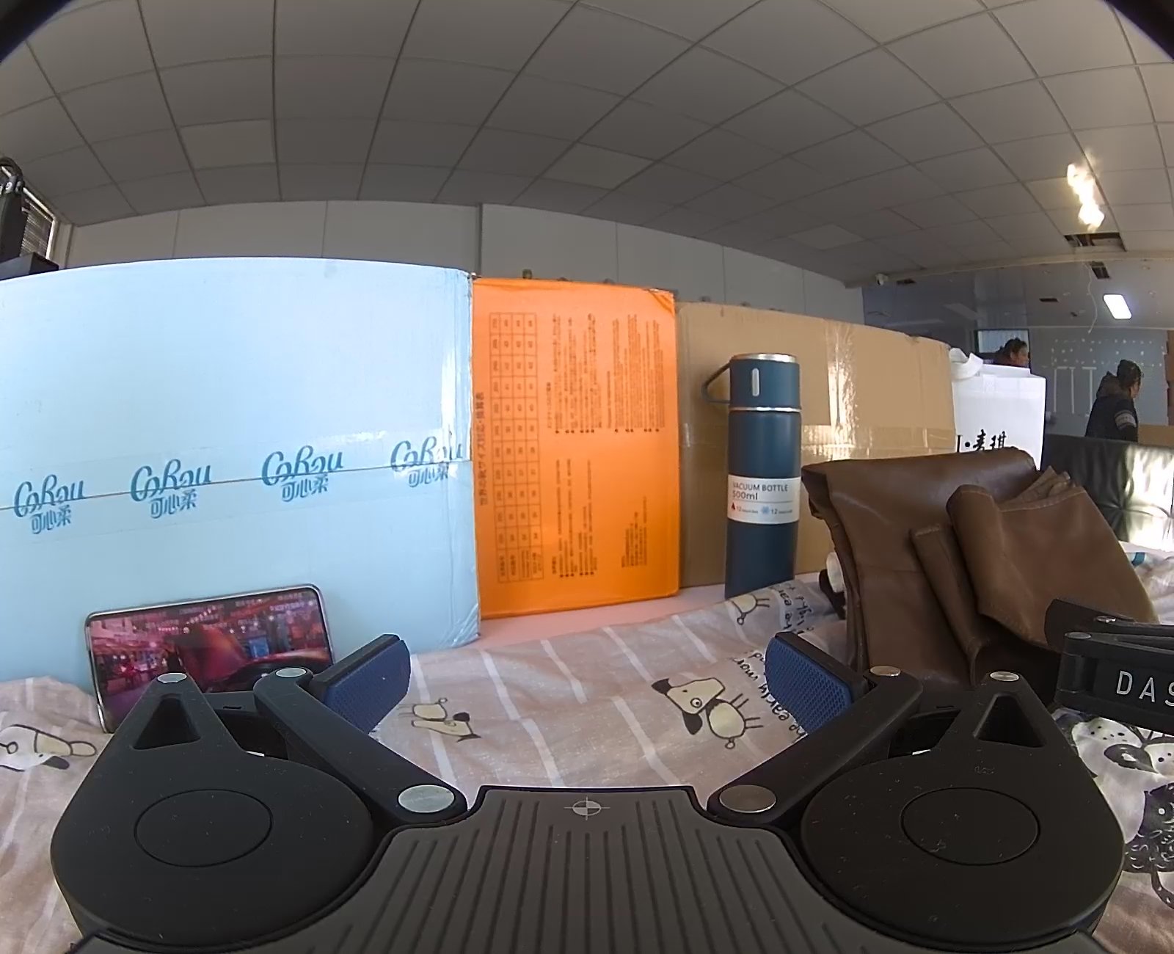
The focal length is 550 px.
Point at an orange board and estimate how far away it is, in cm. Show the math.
Pixel: (577, 472)
Endpoints: (572, 282), (579, 607)
Span in the image = sqrt((579 - 572)^2 + (607 - 282)^2) = 325 px
Actual span: about 28.6 cm
Distance from the camera = focal length * actual span / span in the image = 550 * 28.6 / 325 = 48.4 cm
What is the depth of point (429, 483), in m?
0.37
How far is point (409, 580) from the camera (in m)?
0.36
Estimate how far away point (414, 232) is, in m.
3.61
